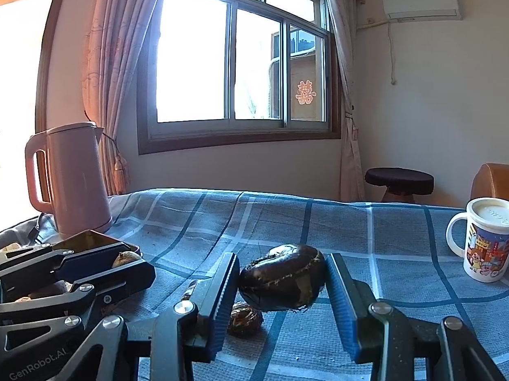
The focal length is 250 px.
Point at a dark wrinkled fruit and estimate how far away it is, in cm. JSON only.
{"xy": [284, 277], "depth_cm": 9.9}
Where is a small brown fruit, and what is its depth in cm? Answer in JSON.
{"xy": [245, 317], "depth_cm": 20.9}
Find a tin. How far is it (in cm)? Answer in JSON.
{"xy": [90, 238], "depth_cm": 31.6}
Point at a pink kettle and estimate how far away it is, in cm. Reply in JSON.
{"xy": [73, 179], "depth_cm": 36.4}
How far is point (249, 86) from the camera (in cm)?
164.7
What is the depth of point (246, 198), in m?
0.455
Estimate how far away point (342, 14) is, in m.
1.853
